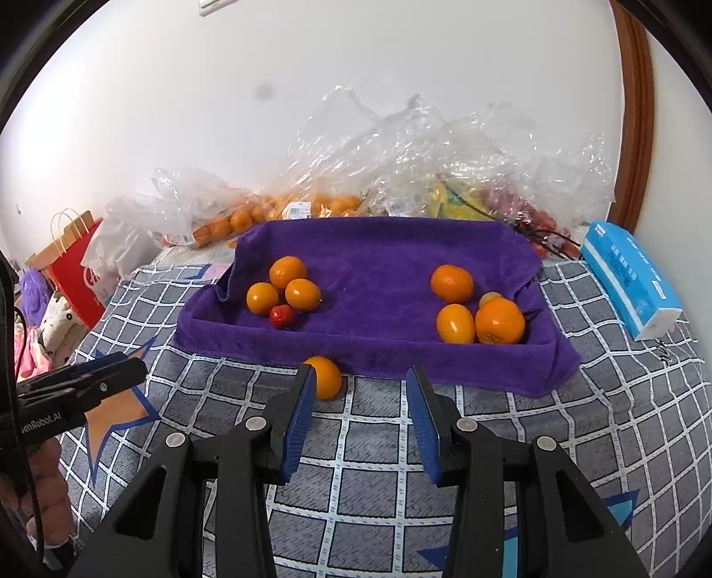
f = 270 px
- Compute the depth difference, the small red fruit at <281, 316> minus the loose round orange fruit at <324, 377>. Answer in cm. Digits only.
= 5.3
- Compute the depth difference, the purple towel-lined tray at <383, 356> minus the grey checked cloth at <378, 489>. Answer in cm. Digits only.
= 5.1
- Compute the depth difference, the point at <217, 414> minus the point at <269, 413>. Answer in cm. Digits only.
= 11.1
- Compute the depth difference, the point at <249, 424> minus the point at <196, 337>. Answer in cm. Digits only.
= -16.1
